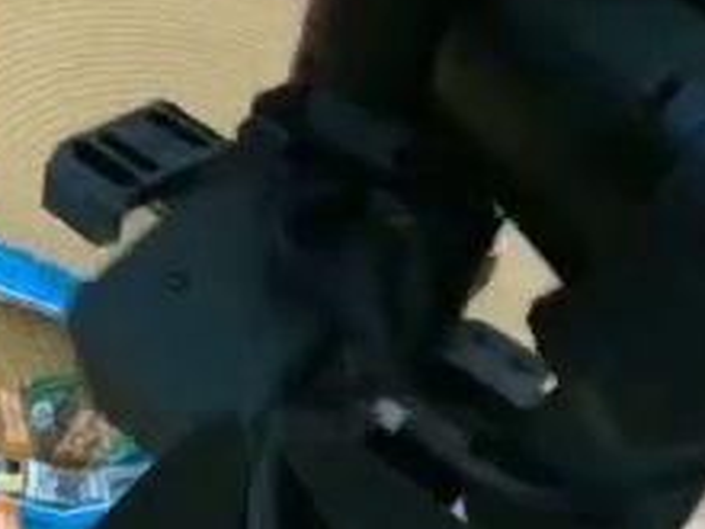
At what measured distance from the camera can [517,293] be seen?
47.0 centimetres

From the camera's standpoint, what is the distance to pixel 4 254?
35.3 centimetres

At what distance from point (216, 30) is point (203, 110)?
1.94 inches

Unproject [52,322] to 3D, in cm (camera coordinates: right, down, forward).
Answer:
(-11.0, 2.1, 36.9)

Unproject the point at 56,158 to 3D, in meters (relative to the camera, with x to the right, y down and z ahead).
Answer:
(-0.085, -0.030, 0.287)

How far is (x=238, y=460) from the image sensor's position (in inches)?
3.54

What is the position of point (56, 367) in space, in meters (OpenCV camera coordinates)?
(-0.107, 0.037, 0.360)

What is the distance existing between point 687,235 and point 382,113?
82mm

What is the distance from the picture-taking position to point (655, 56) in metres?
0.147

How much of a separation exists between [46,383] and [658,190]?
10.26 inches

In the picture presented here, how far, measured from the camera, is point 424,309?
0.224 meters

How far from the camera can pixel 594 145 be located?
15.1cm

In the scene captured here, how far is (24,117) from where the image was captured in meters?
0.407

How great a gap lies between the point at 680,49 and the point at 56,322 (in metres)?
0.274

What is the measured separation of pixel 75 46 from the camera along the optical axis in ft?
1.433

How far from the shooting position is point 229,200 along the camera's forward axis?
0.741 ft
